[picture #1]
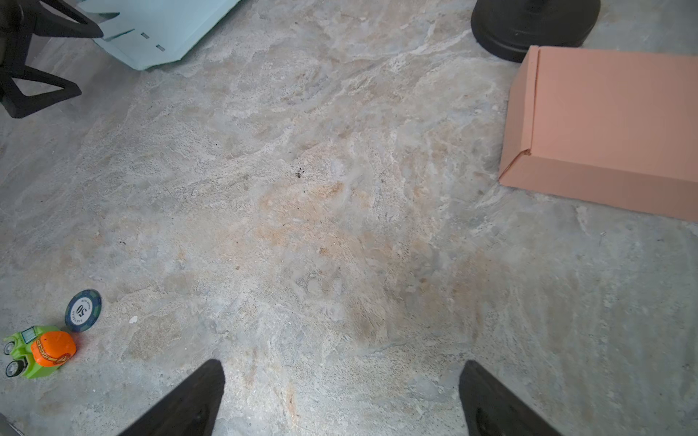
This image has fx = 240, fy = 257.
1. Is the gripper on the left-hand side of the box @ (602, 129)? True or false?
true
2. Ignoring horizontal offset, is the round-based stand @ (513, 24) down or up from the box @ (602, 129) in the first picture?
up
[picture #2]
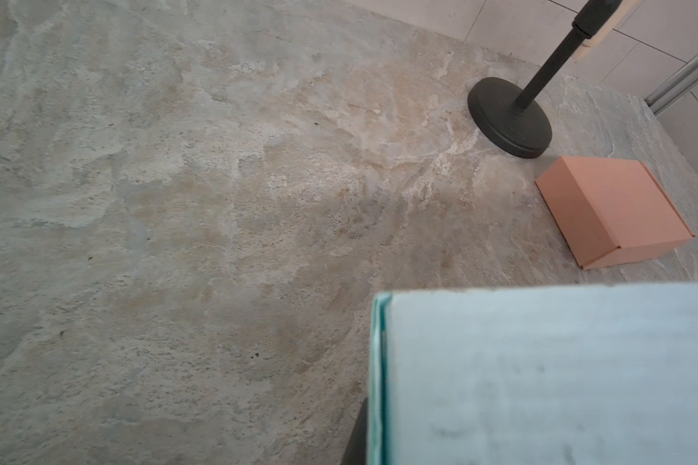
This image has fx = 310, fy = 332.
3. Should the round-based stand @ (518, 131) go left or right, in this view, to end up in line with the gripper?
left
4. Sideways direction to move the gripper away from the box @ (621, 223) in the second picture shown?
left
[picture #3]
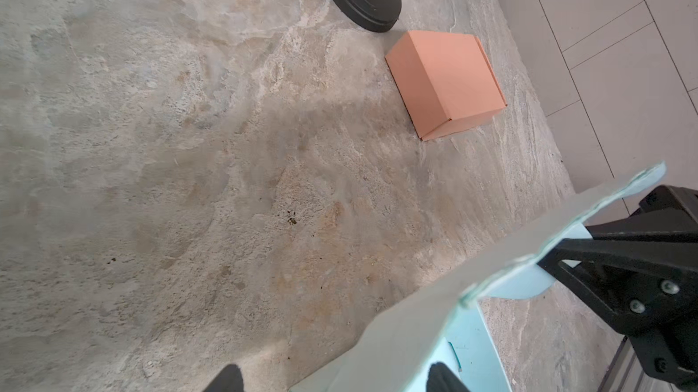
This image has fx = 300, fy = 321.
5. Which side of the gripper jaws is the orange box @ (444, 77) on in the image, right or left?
right
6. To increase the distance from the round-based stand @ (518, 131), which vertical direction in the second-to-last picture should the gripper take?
down
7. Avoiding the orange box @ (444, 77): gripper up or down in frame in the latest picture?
down
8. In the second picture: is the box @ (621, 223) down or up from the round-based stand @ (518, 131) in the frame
down
